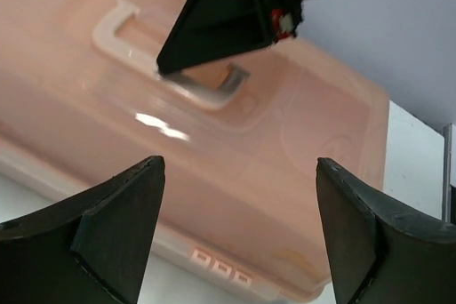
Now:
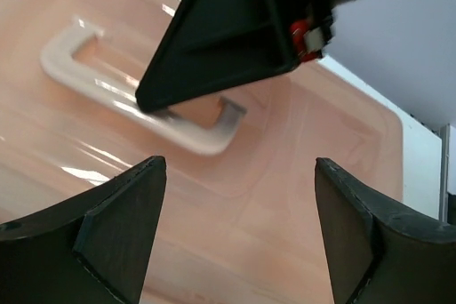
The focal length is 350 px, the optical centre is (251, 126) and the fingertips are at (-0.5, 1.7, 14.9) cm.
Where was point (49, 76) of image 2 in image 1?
[96, 45]
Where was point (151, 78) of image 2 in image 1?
[167, 51]
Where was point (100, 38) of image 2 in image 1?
[137, 16]
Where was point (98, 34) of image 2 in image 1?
[135, 12]
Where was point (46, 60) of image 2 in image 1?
[94, 32]
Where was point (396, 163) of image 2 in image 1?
[382, 136]
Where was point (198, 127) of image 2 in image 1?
[206, 87]
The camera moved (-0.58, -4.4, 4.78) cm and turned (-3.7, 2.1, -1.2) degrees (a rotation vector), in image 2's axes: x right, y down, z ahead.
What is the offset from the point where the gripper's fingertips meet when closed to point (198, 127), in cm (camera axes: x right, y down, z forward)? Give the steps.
Same point in image 1: (206, 87)
Lens distortion: small
Corrected for the turn = (206, 87) rotated by (3.7, -2.1, 1.2) degrees = (193, 63)
Parallax in y = 63 - 127 = -64 px
Pixels from centre = 63 - 126 = -63 px
Depth = (focal length * move down - pixels from centre * move ahead) / parallax = (350 * (-4.4) - (-63) * 4.78) / (-64) = (-1540 - (-301.14)) / (-64) = -1238.86 / (-64) = 19.4 cm
Right of the camera = (x - centre x) * depth / focal length = (198 - 251) * 19.4 / 350 = -2.9 cm
Down from the camera = (y - centre y) * depth / focal length = (127 - 126) * 19.4 / 350 = 0.1 cm
From the fingertips = (right, down, depth) - fingertips = (-2.9, 0.1, 19.4) - (-0.5, 1.7, 14.9) = (-2.4, -1.6, 4.5) cm
Is that point where the fingertips would close? no
